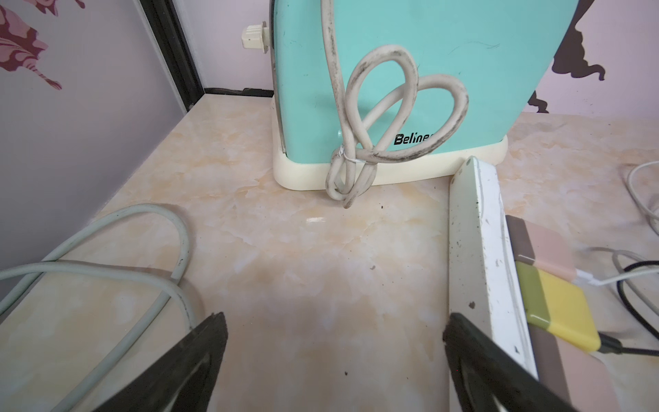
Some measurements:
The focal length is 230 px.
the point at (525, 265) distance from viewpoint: 6.5 inches.
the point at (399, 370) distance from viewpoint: 5.9 inches.
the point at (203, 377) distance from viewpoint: 3.2 inches.
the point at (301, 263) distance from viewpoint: 7.7 inches.
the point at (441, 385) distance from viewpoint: 5.8 inches.
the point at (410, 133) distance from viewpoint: 8.5 inches.
